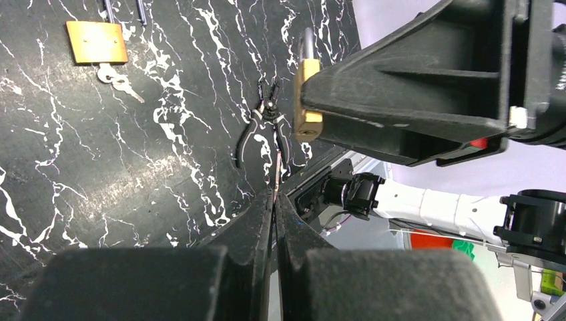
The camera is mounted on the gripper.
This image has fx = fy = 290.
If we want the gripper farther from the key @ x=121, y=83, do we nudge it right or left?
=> Right.
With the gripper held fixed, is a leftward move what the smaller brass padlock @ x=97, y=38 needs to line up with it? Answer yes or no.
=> No.
